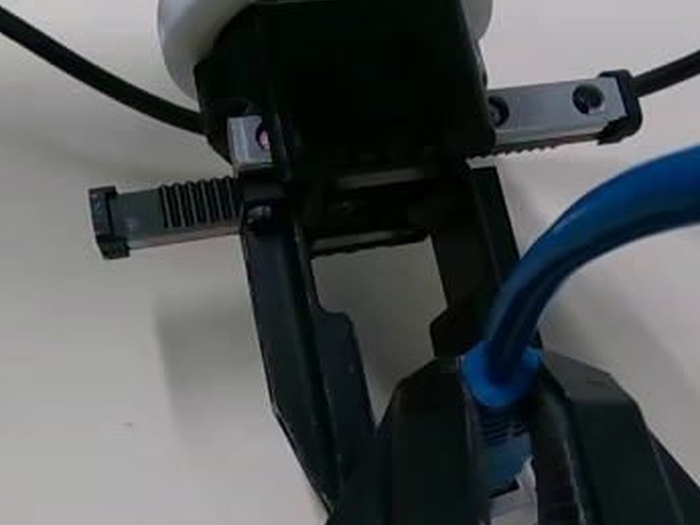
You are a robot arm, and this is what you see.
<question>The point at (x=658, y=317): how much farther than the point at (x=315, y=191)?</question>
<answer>5.6 cm.</answer>
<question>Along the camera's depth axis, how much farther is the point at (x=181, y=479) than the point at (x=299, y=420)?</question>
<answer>2.9 cm.</answer>
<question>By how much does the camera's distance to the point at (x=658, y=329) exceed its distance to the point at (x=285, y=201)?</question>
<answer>5.0 cm.</answer>
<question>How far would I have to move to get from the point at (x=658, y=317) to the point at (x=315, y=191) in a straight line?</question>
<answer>10.2 cm.</answer>
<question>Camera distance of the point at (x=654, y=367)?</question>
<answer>18.0 cm.</answer>
